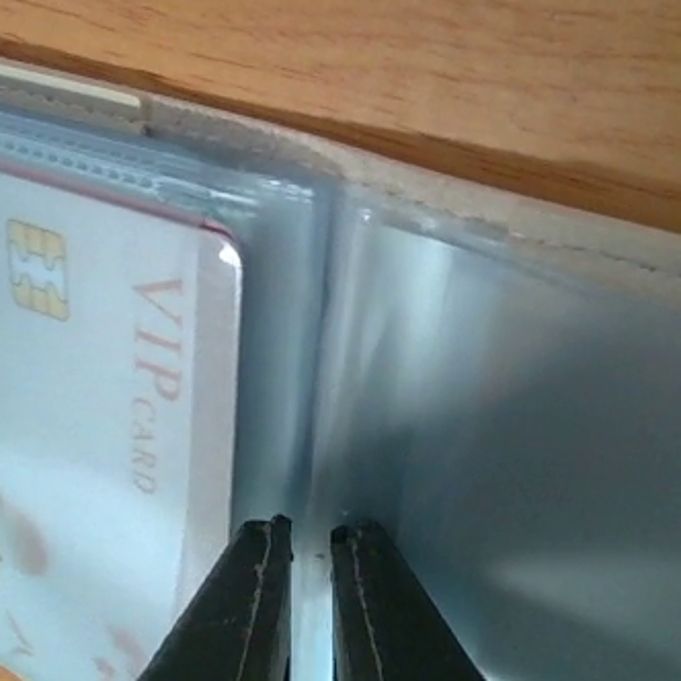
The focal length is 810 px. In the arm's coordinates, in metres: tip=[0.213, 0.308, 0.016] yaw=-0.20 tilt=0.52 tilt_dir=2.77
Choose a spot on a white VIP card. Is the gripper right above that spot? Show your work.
White VIP card: pixel (68, 318)
Where the gripper would land: (311, 563)
Offset right in the picture ≈ -0.029 m
Offset up in the picture ≈ 0.027 m
Picture right, in the arm's axes = (cos(yaw), sin(yaw)) = (cos(-0.20), sin(-0.20)) = (0.980, -0.199)
Picture up, in the arm's axes = (-sin(yaw), cos(yaw)) = (0.199, 0.980)
Move = offset right × picture right + offset up × picture up = -0.029 × (0.980, -0.199) + 0.027 × (0.199, 0.980) = (-0.023, 0.032) m
New position = tip + move = (0.213, 0.308) + (-0.023, 0.032) = (0.190, 0.340) m
Distance to move = √((-0.023)² + 0.032²) = 0.039 m
Lined up (within 0.02 m)? 0.039 ≥ 0.02, so no
